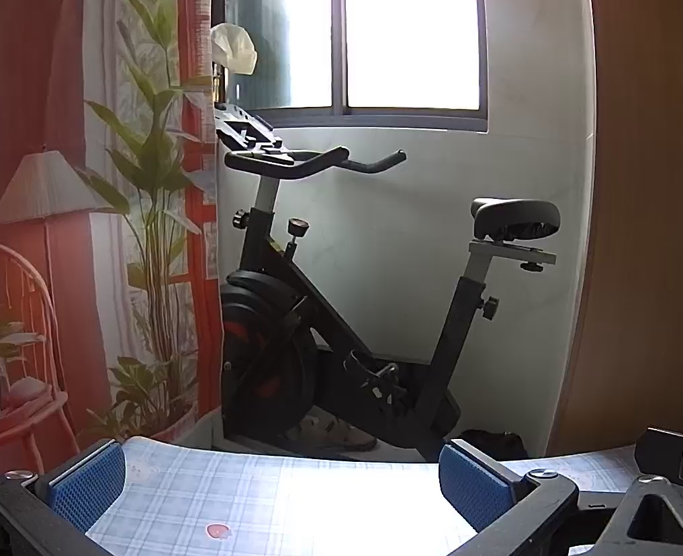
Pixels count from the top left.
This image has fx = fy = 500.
> is the blue checked cloth at (291, 503) behind pixel (275, 157) depth-wise
No
> is the wooden panel at (667, 173) behind the black exercise bike at (344, 328) depth-wise
No
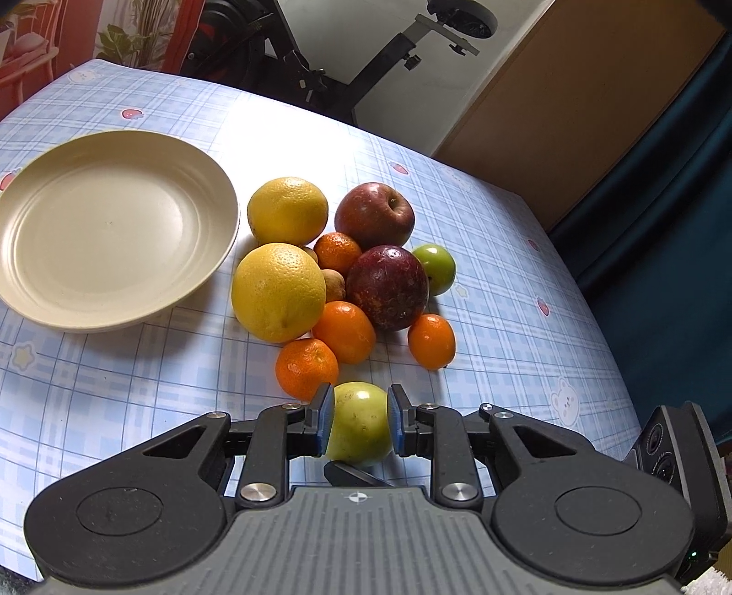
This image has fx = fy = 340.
> is the small green apple at (436, 268) behind the empty cream plate at (109, 224) depth-wise
Yes
> is pixel (551, 438) behind the blue checked cloth at (525, 338) depth-wise
No
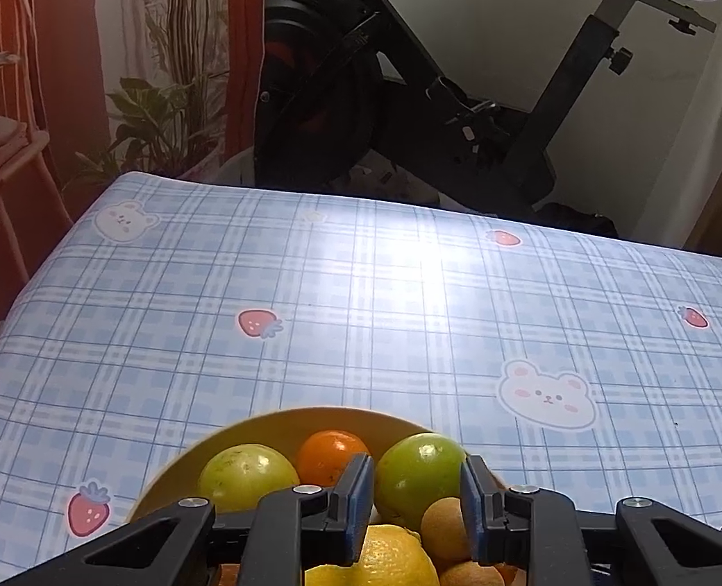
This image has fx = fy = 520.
> is pixel (169, 485) behind the blue checked tablecloth at (494, 304) depth-wise
No
> is pixel (275, 240) behind the yellow bowl at (314, 419) depth-wise
Yes
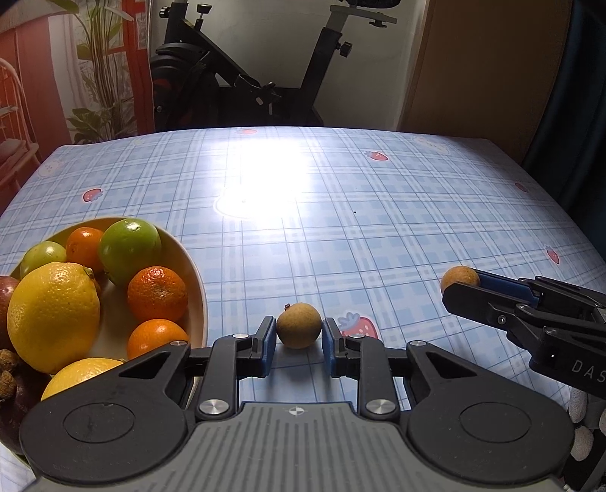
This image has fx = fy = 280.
> is pixel (415, 263) behind the longan at (298, 326) depth-wise
Yes
> is pixel (176, 284) behind the checked tablecloth at (341, 212) depth-wise
No
